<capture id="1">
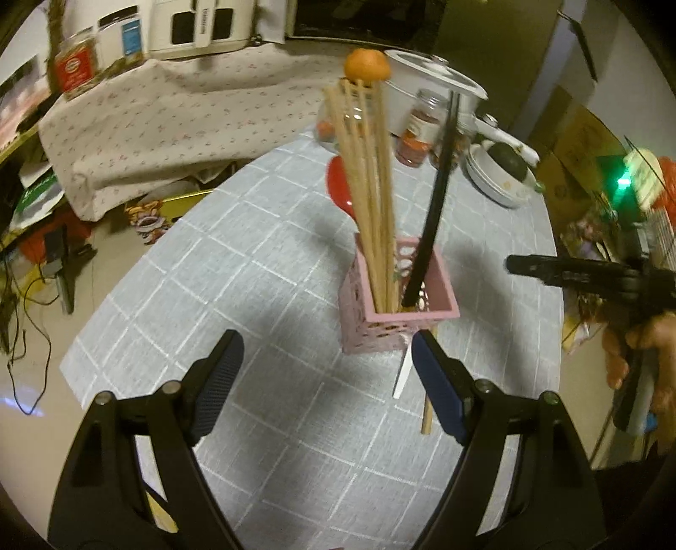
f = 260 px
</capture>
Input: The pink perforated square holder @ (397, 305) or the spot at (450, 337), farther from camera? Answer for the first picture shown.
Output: spot at (450, 337)
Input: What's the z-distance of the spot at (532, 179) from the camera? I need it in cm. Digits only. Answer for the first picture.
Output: 41.1
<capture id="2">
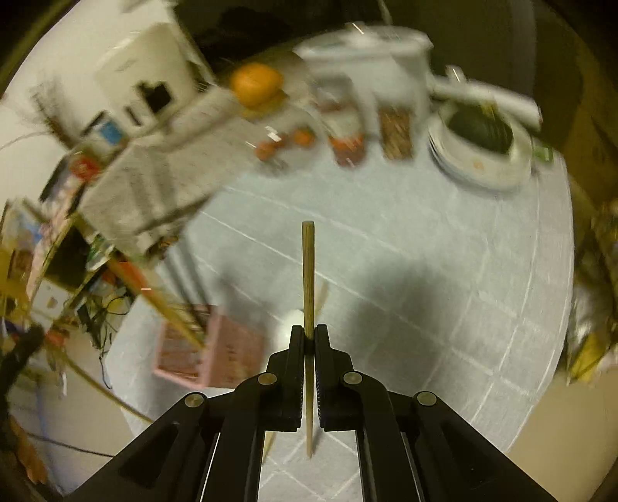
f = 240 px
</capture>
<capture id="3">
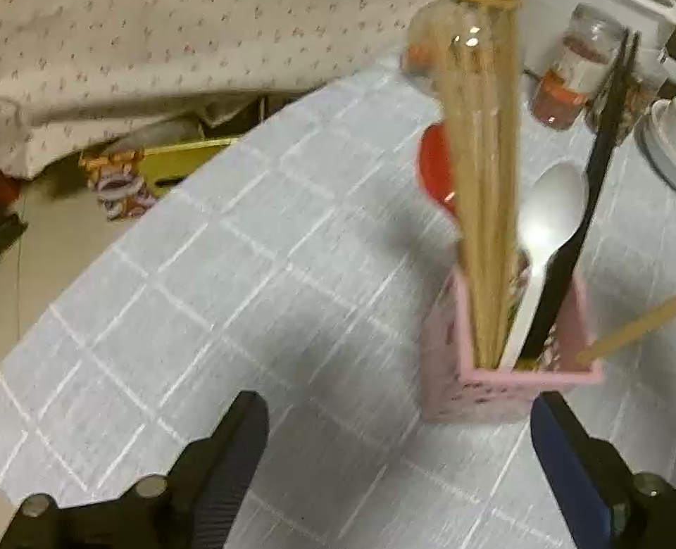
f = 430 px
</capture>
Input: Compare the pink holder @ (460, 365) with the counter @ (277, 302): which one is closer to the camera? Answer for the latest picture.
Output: pink holder
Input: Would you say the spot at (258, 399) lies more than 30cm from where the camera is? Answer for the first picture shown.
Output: no
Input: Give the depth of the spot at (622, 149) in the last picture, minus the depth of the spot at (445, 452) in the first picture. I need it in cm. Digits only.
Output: 23.4
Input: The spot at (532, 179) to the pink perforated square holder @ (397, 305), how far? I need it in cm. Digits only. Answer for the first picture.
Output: 48.1
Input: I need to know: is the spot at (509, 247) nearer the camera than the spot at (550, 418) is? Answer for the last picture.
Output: no
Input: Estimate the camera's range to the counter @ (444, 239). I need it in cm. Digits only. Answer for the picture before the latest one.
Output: 25.8
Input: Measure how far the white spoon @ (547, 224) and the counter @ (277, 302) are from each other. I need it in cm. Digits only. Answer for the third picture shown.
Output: 18.5
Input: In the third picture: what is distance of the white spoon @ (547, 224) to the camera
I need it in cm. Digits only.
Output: 20.1
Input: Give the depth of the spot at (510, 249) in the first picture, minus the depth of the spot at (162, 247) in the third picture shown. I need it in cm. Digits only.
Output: 6.2
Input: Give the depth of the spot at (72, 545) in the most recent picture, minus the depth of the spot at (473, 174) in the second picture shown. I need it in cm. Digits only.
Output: -17.8
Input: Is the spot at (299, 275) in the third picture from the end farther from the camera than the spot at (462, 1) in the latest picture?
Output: no
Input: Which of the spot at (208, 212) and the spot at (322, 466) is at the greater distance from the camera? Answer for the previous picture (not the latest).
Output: spot at (208, 212)
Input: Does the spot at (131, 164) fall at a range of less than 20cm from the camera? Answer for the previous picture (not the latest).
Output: no
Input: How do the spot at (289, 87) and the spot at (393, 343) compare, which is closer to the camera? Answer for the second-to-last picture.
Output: spot at (393, 343)
